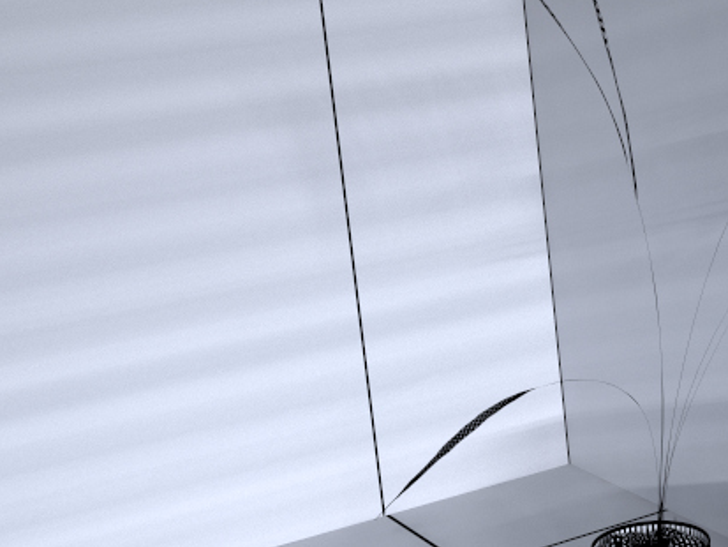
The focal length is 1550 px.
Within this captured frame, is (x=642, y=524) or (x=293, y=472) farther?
(x=293, y=472)

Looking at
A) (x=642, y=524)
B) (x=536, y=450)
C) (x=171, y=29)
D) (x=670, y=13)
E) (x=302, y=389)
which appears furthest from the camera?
(x=536, y=450)

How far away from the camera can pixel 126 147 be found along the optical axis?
3984mm

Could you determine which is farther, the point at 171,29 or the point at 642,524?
the point at 171,29

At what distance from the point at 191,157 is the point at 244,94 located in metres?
0.21

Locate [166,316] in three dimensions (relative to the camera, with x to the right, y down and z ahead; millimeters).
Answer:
(-498, 109, 4081)

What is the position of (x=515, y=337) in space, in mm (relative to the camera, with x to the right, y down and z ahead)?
(439, 186, 4491)

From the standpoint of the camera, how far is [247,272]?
13.6ft

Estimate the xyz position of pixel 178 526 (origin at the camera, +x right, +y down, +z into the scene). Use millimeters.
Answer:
(-476, 660, 4171)

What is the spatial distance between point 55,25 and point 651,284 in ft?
5.31

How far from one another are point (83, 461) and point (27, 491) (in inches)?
5.9

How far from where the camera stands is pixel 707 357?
3.82 meters

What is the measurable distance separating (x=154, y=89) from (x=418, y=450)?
4.10 ft

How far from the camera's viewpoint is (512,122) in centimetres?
439

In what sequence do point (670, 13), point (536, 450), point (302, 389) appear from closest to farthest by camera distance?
point (670, 13)
point (302, 389)
point (536, 450)

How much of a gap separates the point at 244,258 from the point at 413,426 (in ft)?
2.29

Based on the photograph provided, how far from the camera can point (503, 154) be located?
14.4 feet

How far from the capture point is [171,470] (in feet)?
13.6

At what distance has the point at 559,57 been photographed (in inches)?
167

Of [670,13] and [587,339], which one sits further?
[587,339]

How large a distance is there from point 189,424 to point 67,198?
26.3 inches

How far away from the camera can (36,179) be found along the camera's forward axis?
3909 mm

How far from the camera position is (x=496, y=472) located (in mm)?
4521
